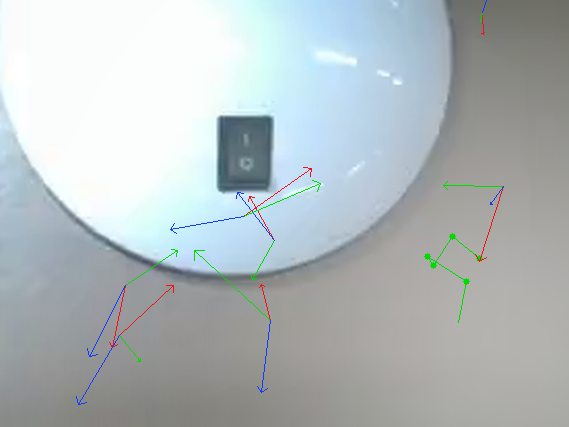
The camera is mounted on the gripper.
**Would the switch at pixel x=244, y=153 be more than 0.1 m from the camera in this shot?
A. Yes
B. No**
A

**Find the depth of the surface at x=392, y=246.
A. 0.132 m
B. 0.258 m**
B

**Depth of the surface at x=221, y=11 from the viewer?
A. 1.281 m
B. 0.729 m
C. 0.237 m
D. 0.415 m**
C

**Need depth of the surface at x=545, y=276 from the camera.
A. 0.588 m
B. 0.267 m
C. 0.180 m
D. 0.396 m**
B

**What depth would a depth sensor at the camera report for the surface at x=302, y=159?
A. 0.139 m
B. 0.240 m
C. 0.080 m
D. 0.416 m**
B

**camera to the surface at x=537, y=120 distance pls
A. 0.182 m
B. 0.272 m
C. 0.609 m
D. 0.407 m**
B

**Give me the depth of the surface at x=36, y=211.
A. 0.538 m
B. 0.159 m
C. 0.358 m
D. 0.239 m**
D

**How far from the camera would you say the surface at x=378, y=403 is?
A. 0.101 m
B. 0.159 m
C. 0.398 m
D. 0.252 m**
D

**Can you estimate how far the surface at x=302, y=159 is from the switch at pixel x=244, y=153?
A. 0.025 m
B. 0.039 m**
A

